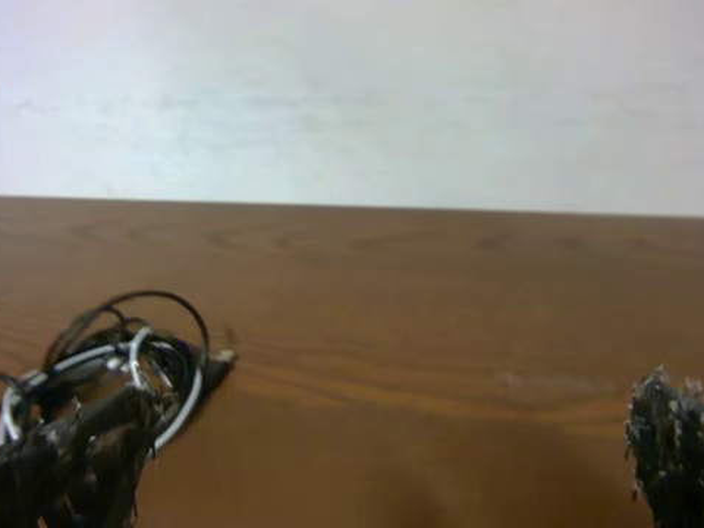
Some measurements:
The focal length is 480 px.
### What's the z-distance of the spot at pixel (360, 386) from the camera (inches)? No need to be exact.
14 in.

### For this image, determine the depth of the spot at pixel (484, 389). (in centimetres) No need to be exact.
It's 34 cm away.

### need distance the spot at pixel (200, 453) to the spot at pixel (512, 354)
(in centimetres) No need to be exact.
Straight line: 24 cm.

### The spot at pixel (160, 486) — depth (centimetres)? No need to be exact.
Close to 30 cm.

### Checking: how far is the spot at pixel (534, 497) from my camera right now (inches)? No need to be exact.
Maybe 10 in.

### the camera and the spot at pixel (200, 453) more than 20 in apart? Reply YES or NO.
NO

